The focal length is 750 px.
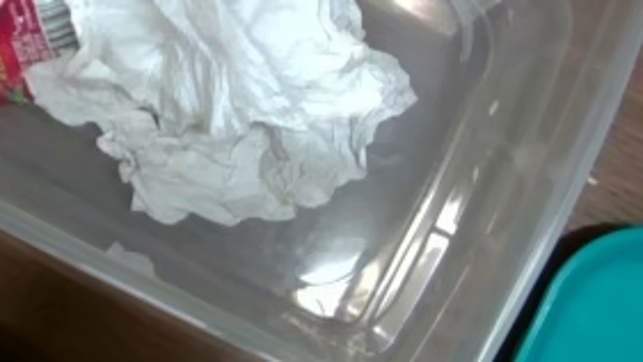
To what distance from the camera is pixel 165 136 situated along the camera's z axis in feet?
0.968

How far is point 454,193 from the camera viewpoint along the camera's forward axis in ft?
1.081

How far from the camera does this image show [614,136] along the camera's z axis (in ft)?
1.136

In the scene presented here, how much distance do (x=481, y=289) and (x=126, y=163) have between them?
0.488 feet

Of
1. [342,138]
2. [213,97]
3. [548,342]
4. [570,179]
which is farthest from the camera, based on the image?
[548,342]

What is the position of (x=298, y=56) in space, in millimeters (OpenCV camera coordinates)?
(-10, -50, 296)

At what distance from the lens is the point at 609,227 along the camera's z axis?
13.49 inches

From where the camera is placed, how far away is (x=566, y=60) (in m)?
0.319

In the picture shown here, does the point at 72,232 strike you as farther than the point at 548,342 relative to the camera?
No

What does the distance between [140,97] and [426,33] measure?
129mm

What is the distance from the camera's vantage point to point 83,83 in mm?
286

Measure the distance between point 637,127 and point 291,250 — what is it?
16.4 cm

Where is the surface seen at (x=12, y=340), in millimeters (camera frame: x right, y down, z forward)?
(-130, 67, 301)

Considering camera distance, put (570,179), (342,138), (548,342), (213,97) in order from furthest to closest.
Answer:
(548,342) → (342,138) → (213,97) → (570,179)

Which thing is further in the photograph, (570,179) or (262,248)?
(262,248)

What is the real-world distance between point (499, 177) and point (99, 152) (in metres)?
0.171

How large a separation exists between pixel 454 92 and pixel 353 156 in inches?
2.25

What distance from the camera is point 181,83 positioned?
0.286 metres

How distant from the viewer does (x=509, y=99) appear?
0.334 m

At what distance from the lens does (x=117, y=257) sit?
0.303 m

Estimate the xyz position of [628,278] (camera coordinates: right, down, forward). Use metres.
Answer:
(0.129, 0.041, 0.338)

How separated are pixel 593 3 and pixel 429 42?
8.4cm

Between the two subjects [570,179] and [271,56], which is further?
[271,56]
